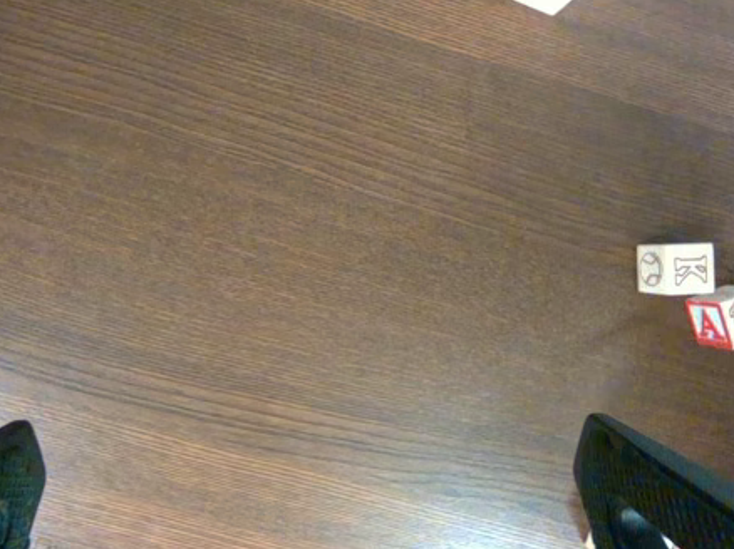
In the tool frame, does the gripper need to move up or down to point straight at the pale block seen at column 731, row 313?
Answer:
down
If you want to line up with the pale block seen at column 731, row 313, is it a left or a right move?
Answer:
right
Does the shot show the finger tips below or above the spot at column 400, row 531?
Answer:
above
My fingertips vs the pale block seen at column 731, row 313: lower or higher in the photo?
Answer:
lower
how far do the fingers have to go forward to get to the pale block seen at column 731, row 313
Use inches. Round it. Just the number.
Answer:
8
